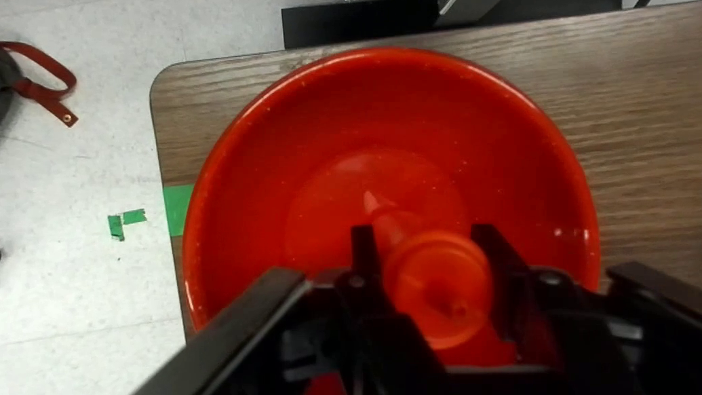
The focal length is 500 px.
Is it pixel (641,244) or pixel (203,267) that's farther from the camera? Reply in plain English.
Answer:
Pixel (641,244) sits farther back.
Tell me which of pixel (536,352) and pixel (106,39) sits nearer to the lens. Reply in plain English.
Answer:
Going with pixel (536,352).
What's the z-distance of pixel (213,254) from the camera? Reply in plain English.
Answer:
Maybe 20 cm.
